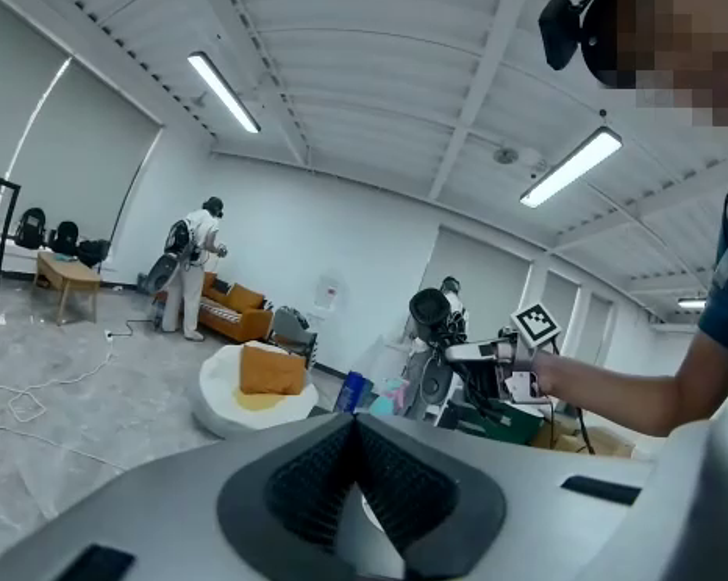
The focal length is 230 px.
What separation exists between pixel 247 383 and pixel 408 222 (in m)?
2.875

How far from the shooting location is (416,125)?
2.081m

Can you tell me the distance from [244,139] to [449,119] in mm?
3377

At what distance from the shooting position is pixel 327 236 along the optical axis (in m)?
3.371

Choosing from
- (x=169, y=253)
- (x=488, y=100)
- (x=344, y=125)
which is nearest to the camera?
(x=488, y=100)

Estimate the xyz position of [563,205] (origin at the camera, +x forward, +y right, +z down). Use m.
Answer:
(2.242, 2.392, -1.027)

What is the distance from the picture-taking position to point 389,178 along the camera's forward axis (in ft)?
10.439

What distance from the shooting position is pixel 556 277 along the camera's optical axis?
125.59 inches

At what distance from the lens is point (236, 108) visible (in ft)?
6.358

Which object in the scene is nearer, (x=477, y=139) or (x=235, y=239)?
(x=477, y=139)

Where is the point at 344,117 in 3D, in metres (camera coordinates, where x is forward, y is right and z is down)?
(2.292, -0.213, -1.948)

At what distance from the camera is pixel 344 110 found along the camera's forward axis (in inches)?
85.36

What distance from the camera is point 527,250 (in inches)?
127.48

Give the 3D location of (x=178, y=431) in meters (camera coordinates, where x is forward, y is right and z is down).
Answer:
(1.068, -1.124, 0.863)

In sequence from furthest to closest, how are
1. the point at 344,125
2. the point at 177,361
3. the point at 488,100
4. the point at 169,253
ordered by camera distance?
1. the point at 344,125
2. the point at 169,253
3. the point at 177,361
4. the point at 488,100

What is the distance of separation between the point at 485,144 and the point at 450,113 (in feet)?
1.585

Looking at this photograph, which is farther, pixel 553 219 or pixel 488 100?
pixel 553 219

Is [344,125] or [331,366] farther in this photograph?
[331,366]

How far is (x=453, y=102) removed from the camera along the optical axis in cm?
162.0

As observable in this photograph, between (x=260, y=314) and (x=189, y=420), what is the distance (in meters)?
1.814

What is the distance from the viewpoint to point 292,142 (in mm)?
2765

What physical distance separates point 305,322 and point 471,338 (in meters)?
2.372

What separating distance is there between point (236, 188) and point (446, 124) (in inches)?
132.74
